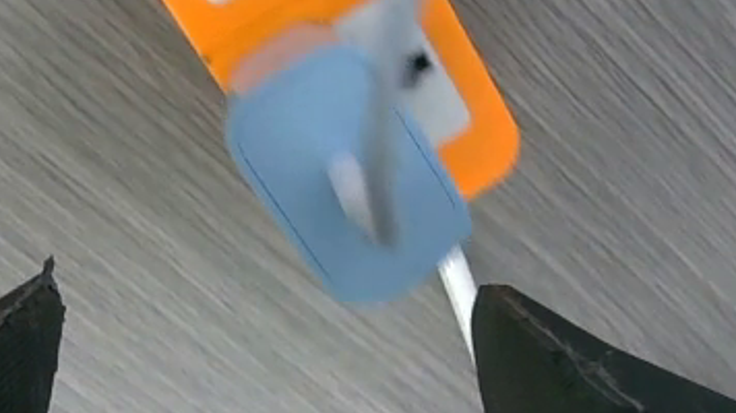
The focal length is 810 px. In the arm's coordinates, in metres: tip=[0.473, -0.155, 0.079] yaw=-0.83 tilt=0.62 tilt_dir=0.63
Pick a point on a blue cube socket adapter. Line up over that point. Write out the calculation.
Blue cube socket adapter: at (296, 120)
Going straight down, the gripper lands at: (256, 217)
Error right in the picture: about 0.002 m
Error up in the picture: about 0.036 m
Picture right, in the arm's axes = (cos(yaw), sin(yaw)) = (cos(-0.83), sin(-0.83)) = (0.675, -0.738)
Picture up, in the arm's axes = (-sin(yaw), cos(yaw)) = (0.738, 0.675)
Move = error right * picture right + error up * picture up = 0.002 * (0.675, -0.738) + 0.036 * (0.738, 0.675) = (0.028, 0.023) m
New position = tip + move = (0.473, -0.155) + (0.028, 0.023) = (0.501, -0.132) m
Length of the move = sqrt(0.028^2 + 0.023^2) = 0.036 m
Lined up to begin with (within 0.02 m)? 0.036 >= 0.02, so no
